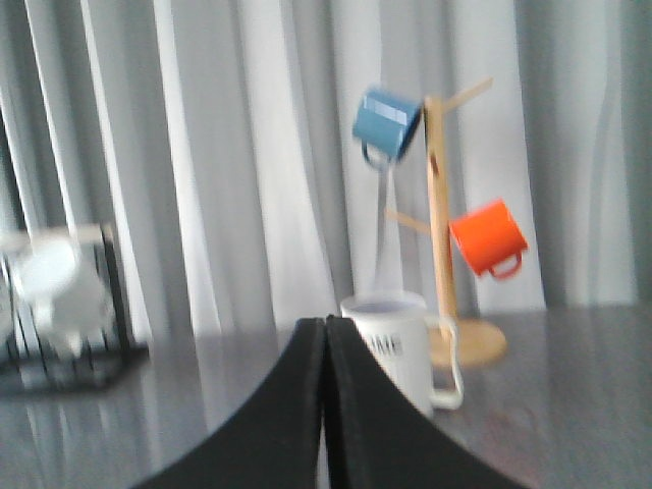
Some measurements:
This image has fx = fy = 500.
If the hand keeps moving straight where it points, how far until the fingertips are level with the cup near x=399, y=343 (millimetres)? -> 288 millimetres
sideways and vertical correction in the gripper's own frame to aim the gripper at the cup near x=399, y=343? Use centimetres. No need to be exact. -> right by 6 centimetres, down by 18 centimetres
